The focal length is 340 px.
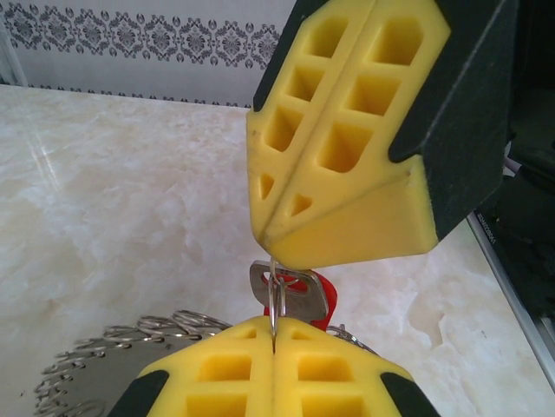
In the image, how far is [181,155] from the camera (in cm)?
42.4

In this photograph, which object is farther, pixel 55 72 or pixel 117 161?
pixel 55 72

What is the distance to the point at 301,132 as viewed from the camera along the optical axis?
79mm

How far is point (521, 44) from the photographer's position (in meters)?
0.080

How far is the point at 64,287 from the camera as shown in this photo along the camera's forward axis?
0.267 metres

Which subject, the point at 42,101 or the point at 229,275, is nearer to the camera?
the point at 229,275

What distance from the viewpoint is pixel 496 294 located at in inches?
11.23

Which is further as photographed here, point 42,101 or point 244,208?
point 42,101

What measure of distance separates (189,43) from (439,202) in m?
0.589

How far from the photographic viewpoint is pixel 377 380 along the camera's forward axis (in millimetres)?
61

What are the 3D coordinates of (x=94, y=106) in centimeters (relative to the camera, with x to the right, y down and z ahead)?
(-27.1, -16.0, 51.7)

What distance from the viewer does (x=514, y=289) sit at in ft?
0.948

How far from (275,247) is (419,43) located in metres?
0.052

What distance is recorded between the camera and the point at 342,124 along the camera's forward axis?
72mm

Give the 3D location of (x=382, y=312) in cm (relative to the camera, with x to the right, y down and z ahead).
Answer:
(8.7, 7.9, 26.6)

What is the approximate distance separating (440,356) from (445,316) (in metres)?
0.037

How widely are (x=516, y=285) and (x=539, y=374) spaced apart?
78 millimetres

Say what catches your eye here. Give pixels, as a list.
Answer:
- red-tagged key (295, 291)
